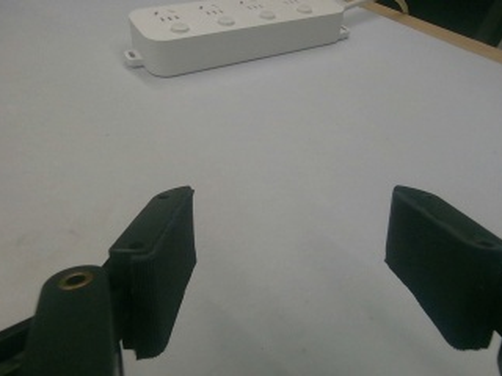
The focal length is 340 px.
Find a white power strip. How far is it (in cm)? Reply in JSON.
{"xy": [196, 35], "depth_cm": 27.0}
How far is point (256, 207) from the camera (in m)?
0.196
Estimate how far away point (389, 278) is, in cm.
17.2
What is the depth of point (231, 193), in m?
0.202
